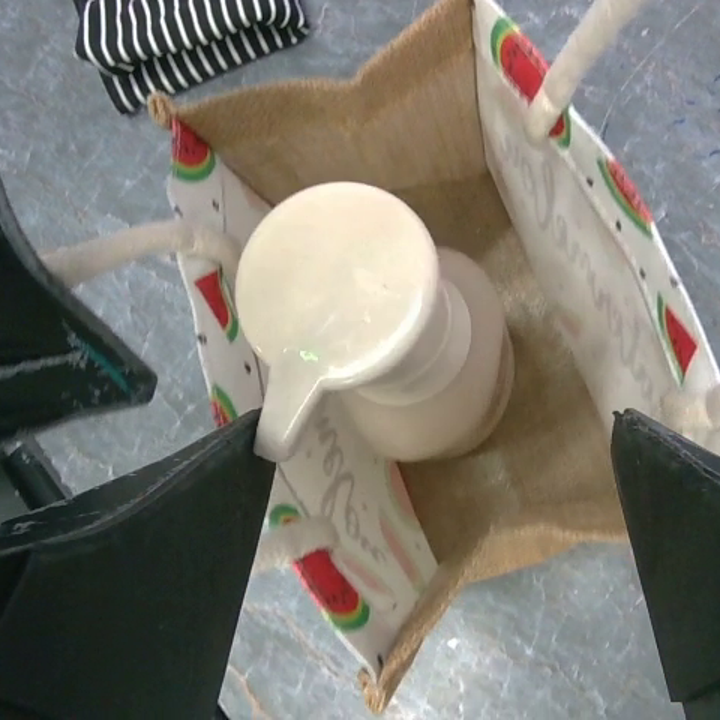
Query: closer to the fingers: the black-and-white striped cloth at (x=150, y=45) or the white bottle
Result: white bottle
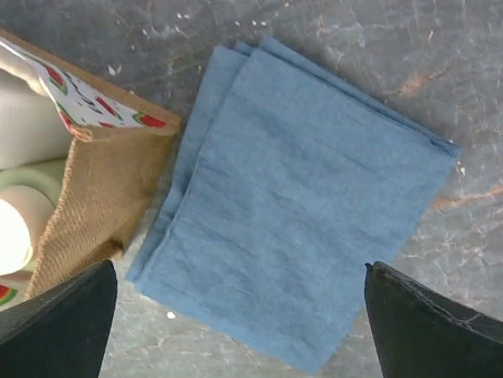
Query: closer to the fingers: the blue cloth at (x=304, y=183) or the bag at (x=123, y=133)
Result: bag
